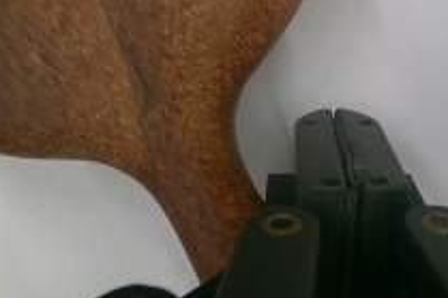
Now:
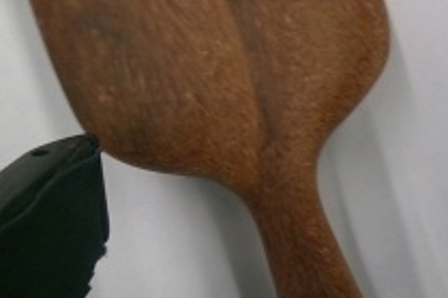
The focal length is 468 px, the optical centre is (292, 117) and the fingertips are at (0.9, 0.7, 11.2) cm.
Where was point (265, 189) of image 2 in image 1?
[159, 167]
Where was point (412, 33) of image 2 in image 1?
out of view
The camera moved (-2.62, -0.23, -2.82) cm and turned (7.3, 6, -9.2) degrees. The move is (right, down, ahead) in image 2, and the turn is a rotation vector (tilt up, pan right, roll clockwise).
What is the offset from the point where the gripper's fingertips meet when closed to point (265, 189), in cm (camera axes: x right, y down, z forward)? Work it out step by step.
In image 1: (159, 167)
Lens distortion: small
Without the rotation = (159, 167) rotated by (-7.3, -6, 9.2) degrees = (89, 204)
Shift in x = 89 - 265 = -176 px
Pixels from centre = 89 - 292 = -203 px
Depth = (focal length × move right - pixels from centre × move ahead) / shift = (468 × (-2.62) - (-203) × (-2.82)) / (-176) = (-1226.16 - 572.46) / (-176) = -1798.62 / (-176) = 10.2 cm
Right of the camera = (x - centre x) × depth / focal length = (265 - 292) × 10.2 / 468 = -0.6 cm
Down from the camera = (y - centre y) × depth / focal length = (189 - 117) × 10.2 / 468 = 1.6 cm
From the fingertips = (right, down, depth) - fingertips = (-0.6, 1.6, 10.2) - (0.9, 0.7, 11.2) = (-1.5, 0.9, -1.0) cm
Between the fingers? yes
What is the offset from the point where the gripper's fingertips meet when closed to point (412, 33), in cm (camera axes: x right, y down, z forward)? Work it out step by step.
In image 1: out of view, so can't triangulate
Depth by eye ≈ 14.9 cm
Right of the camera = (x - centre x) × depth / focal length = (412 - 292) × 14.9 / 468 = 3.8 cm
Down from the camera = (y - centre y) × depth / focal length = (33 - 117) × 14.9 / 468 = -2.7 cm
From the fingertips = (right, down, depth) - fingertips = (3.8, -2.7, 14.9) - (0.9, 0.7, 11.2) = (2.9, -3.4, 3.7) cm
Between the fingers? no
